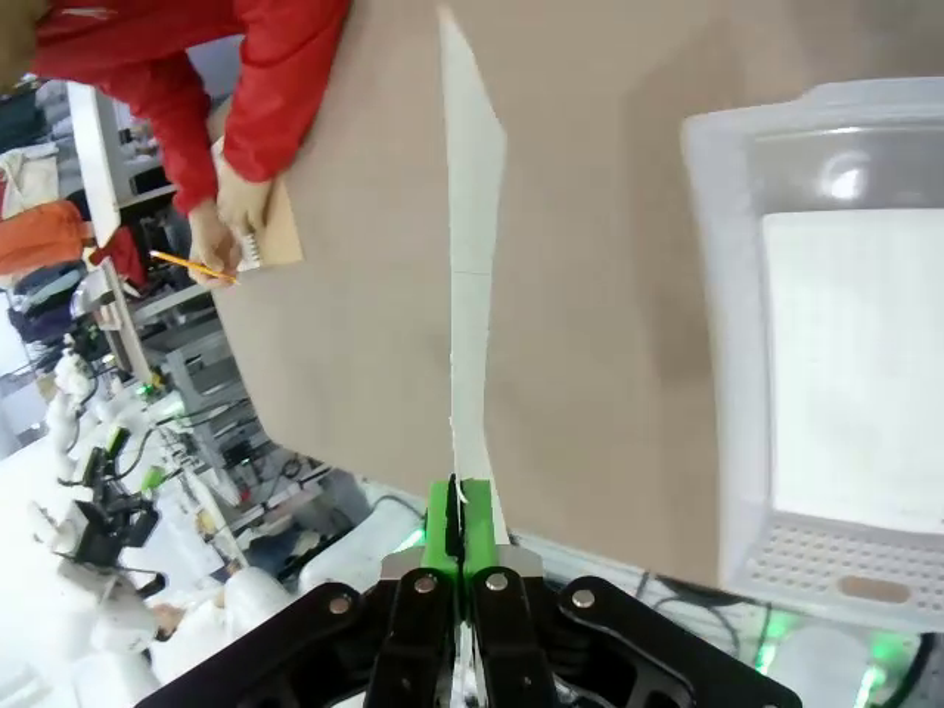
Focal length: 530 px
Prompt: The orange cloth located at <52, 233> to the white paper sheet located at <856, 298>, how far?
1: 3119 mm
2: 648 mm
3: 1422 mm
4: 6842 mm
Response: 1

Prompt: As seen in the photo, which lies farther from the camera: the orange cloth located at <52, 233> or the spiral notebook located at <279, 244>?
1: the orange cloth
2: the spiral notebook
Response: 1

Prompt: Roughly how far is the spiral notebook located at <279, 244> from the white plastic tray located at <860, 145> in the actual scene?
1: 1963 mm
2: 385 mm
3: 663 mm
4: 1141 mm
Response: 3

